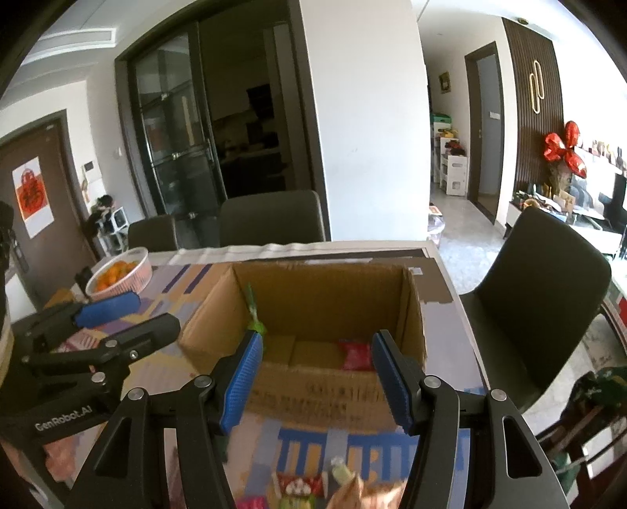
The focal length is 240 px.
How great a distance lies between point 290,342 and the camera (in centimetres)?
36.7

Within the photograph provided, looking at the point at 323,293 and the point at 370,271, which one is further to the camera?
the point at 323,293

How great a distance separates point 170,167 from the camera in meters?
1.505

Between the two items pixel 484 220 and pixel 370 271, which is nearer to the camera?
pixel 370 271

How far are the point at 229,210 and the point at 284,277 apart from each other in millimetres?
593

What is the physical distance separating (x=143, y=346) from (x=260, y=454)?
0.747ft

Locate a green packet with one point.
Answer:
[255,325]

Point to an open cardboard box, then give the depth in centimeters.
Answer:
[314, 392], 18.8 centimeters

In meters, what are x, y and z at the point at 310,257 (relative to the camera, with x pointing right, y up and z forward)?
(-0.016, 0.032, 0.607)

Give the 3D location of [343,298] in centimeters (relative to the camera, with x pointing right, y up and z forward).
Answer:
(3.4, -3.8, 30.9)

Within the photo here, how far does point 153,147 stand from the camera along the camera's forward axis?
1.411 metres

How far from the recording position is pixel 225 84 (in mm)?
1414

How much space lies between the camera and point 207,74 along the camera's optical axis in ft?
3.973

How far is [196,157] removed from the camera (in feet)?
4.723

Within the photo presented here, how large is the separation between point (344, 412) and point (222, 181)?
165.1 centimetres

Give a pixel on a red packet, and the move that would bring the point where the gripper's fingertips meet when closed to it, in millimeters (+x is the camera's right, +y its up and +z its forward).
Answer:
(355, 354), offset (52, -83, 192)

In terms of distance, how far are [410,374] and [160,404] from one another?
94 millimetres

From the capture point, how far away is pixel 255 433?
0.837 ft

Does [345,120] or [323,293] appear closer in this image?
[323,293]

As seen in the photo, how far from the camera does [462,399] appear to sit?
6.8cm
